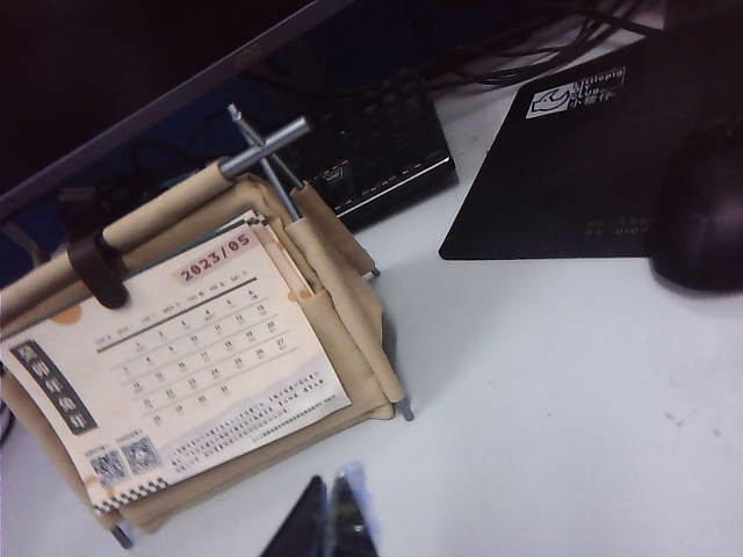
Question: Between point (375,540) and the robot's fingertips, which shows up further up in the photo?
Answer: In the photo, the robot's fingertips appear further up.

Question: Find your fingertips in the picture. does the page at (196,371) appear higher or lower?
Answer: In the picture, the page at (196,371) appears higher than the fingertips.

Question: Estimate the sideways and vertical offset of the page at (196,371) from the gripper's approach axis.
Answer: In gripper coordinates, pointing the fingers straight at the page at (196,371) calls for a shift of 0.09 m to the left and 0.11 m down.

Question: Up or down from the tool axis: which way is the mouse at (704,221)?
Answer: To aim directly at the mouse at (704,221), the end effector must shift, in its own frame, down.

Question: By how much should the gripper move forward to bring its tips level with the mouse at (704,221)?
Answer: Projected onto the approach axis, the distance from the fingertips to the mouse at (704,221) comes to 0.16 m.

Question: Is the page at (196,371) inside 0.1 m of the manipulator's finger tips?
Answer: no

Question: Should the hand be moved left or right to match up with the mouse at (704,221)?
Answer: To center on the mouse at (704,221), the arm must translate right.

